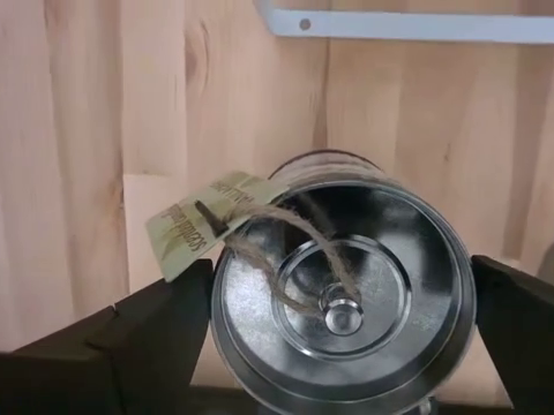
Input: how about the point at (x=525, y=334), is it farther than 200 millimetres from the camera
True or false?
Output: False.
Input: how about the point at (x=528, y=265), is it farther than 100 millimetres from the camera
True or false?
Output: True.
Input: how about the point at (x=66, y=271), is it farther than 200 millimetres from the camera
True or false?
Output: True.
